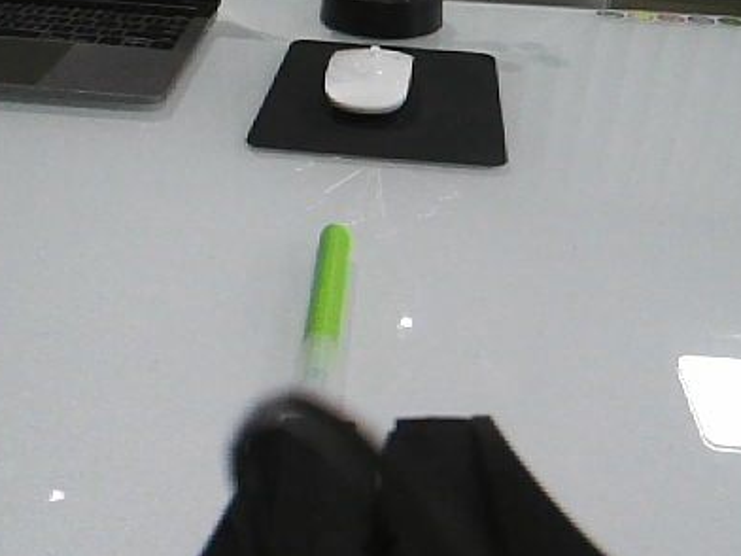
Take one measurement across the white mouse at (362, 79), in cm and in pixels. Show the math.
Physical size ≈ 5.7 cm
Edges: (326, 79), (409, 79)
Size in the image = 409 - 326 = 83 px
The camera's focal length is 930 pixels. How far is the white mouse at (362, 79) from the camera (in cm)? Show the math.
Depth = focal length × physical size / size in the image = 930 × 5.7 / 83 = 63.9 cm
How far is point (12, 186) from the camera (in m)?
0.519
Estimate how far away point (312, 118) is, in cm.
61.8
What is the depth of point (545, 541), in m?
0.089
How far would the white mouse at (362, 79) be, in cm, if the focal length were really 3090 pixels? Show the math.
Depth = focal length × physical size / size in the image = 3090 × 5.7 / 83 = 212.2 cm
